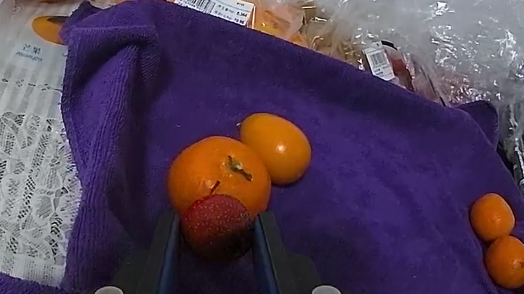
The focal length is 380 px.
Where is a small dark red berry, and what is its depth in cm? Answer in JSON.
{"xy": [216, 225], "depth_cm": 11.2}
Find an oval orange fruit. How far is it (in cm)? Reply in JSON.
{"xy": [277, 148], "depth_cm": 18.5}
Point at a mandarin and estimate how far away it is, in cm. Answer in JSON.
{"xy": [217, 174], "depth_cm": 14.4}
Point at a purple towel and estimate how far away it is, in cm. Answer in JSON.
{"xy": [376, 181], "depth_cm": 23.7}
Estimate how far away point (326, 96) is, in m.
0.273
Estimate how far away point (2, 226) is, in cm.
13.0
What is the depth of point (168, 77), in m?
0.225
